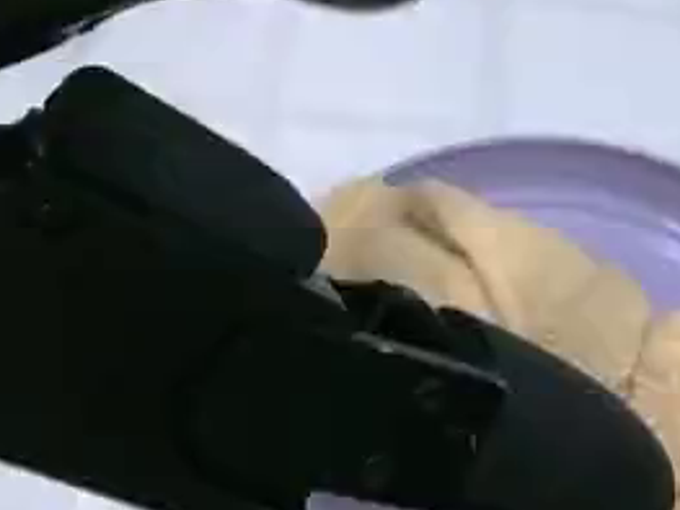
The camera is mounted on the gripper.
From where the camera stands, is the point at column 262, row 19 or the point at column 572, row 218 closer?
Looks like the point at column 572, row 218.
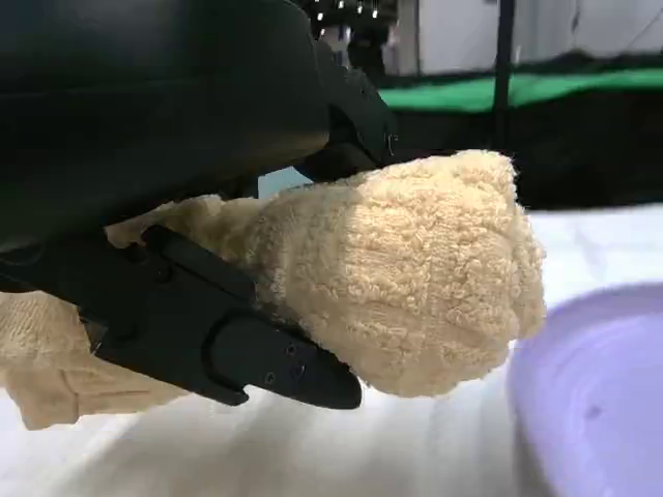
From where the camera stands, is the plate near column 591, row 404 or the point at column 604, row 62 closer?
Looks like the plate near column 591, row 404.
